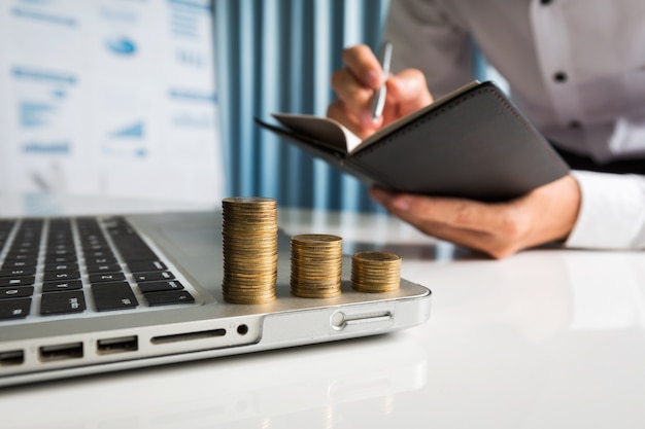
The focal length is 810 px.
I'd like the distance from the camera to the gold coin seen at (375, 272). Answer in a sentence. Its depth is about 42.8 centimetres.
Check whether the silver pen seen at (381, 90) lies at a greater depth than the notebook cover. yes
Judging from the image, how far is the notebook cover seen at (453, 150) from the gold coin seen at (375, 272)? Tell me briefly. Close to 13.6 centimetres.
How far off is the spot at pixel (257, 259) from the silver pen seen at (381, 90)? Tell me briefly. Somewhere around 31.5 centimetres.
The spot at pixel (614, 212) is how far from the camera? Answer in a sentence. The depth is 66.5 centimetres.
